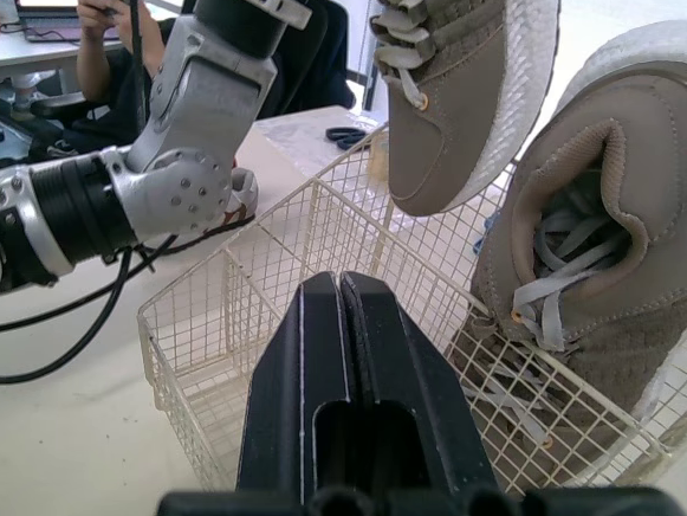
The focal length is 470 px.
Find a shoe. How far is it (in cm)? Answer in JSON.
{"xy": [465, 56], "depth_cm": 20.7}
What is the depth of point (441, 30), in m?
0.208
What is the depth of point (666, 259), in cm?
14.9
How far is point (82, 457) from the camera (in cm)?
33.8
